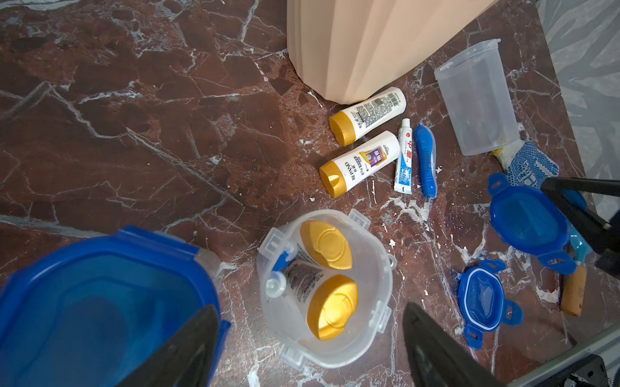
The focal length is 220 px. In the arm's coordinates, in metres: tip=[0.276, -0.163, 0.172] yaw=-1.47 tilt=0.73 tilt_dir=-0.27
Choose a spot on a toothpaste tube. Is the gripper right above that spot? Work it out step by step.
Toothpaste tube: at (405, 134)
Spot straight below the gripper: (280, 286)
Error right in the picture ≈ 0.195 m
Error up in the picture ≈ 0.171 m
Picture right, in the arm's axes = (cos(yaw), sin(yaw)) = (cos(-1.47), sin(-1.47)) = (0.101, -0.995)
Picture up, in the arm's axes = (-sin(yaw), cos(yaw)) = (0.995, 0.101)
Move = error right × picture right + error up × picture up = 0.195 × (0.101, -0.995) + 0.171 × (0.995, 0.101) = (0.190, -0.177) m
Goal = tip + move = (0.276, -0.163) + (0.190, -0.177) = (0.466, -0.340) m
Length of the move = √(0.190² + (-0.177)²) = 0.260 m
Lined up (within 0.02 m)? 0.260 ≥ 0.02, so no
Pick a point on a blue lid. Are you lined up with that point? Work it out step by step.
Blue lid: at (98, 304)
Spot straight below the gripper: (280, 286)
Error right in the picture ≈ -0.085 m
Error up in the picture ≈ 0.006 m (measured parallel to the ground, though from here the point appears below the landing spot)
Picture right, in the arm's axes = (cos(yaw), sin(yaw)) = (cos(-1.47), sin(-1.47)) = (0.101, -0.995)
Picture up, in the arm's axes = (-sin(yaw), cos(yaw)) = (0.995, 0.101)
Move = error right × picture right + error up × picture up = -0.085 × (0.101, -0.995) + 0.006 × (0.995, 0.101) = (-0.003, 0.085) m
Goal = tip + move = (0.276, -0.163) + (-0.003, 0.085) = (0.273, -0.078) m
Length of the move = √((-0.003)² + 0.085²) = 0.085 m
Lined up (within 0.02 m)? 0.085 ≥ 0.02, so no
